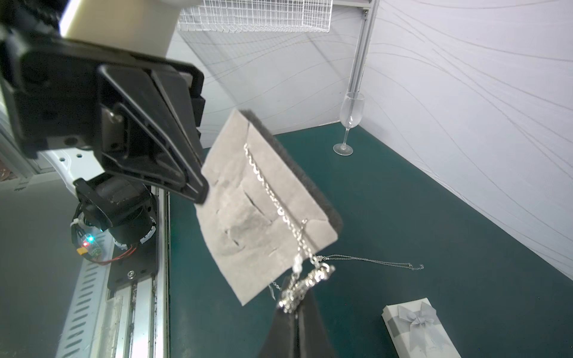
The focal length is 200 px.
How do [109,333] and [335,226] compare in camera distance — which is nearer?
[335,226]

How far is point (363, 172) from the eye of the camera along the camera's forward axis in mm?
647

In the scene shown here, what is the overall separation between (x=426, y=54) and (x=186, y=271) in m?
0.787

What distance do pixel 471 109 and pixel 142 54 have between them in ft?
2.221

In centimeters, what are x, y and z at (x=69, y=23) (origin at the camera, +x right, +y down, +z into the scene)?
(-11.3, -7.1, 10.1)

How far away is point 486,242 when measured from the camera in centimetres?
47.8

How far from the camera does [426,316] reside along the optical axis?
0.317 meters

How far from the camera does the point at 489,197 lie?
515 mm

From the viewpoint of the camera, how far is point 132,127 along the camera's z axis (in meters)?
0.120

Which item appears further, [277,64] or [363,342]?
[277,64]

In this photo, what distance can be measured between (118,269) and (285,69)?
2.088 feet

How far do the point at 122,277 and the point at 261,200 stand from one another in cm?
40.7

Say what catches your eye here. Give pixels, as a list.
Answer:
- silver necklace (269, 188)

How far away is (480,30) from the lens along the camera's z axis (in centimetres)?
46.3

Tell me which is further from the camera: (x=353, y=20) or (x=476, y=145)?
(x=353, y=20)

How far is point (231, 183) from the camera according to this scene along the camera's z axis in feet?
0.333

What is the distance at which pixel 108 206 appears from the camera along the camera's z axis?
0.309m

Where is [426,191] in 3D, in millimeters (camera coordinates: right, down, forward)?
(397, 47, 597)
